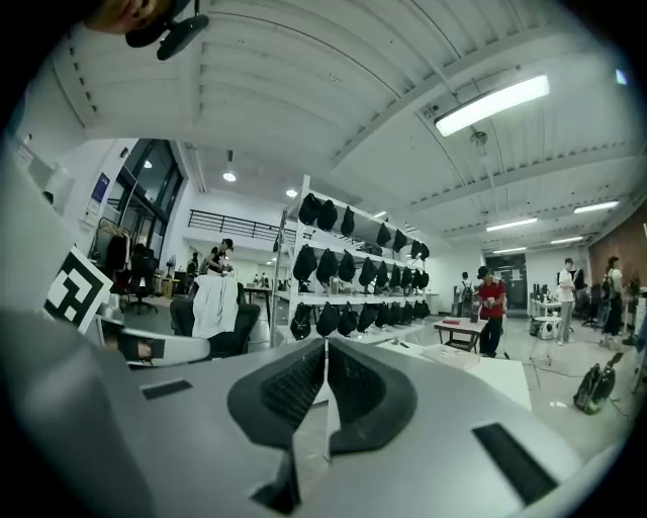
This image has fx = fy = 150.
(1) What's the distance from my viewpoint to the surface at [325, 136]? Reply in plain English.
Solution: I'd estimate 1.61m.
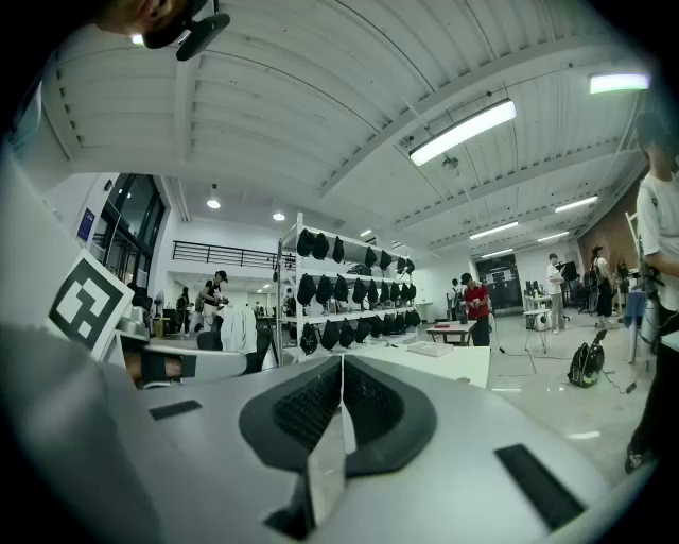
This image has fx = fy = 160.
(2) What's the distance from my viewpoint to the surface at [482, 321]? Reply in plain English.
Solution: I'd estimate 2.17m.
